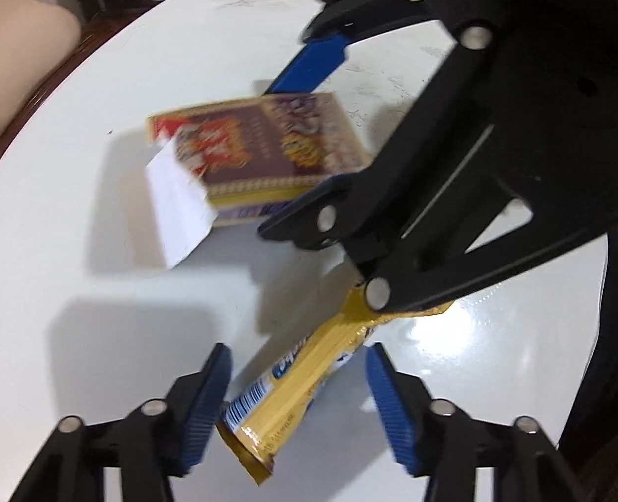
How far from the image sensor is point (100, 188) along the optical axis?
0.487 ft

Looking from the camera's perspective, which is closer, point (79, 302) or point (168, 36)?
point (79, 302)

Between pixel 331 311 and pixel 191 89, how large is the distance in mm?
167

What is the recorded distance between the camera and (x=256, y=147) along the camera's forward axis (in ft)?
0.403

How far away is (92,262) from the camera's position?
0.135 metres

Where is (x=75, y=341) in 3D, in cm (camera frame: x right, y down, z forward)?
(-12.4, 4.6, 12.1)

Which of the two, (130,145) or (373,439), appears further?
(130,145)

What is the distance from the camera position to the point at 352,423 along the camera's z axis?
11.8 cm

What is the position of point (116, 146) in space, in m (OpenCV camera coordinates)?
(-0.122, -0.070, 0.158)

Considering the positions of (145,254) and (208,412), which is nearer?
(208,412)

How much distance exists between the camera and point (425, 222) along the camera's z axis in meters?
0.076

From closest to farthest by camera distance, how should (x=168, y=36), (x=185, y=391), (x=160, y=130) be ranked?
(x=185, y=391)
(x=160, y=130)
(x=168, y=36)

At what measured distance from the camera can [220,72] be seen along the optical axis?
0.178 meters

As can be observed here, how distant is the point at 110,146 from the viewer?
0.158 metres

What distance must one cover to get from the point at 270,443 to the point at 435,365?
0.271 feet

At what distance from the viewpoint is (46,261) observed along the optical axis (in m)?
0.133

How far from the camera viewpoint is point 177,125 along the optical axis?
0.117 meters

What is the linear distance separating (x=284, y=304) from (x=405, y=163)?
86mm

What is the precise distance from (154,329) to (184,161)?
78 millimetres

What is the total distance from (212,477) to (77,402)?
8.3 cm

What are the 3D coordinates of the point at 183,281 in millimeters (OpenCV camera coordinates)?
(-59, 14, 134)

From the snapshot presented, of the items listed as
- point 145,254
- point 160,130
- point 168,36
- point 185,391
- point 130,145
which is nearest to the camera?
point 185,391

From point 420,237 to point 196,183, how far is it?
8.3 cm
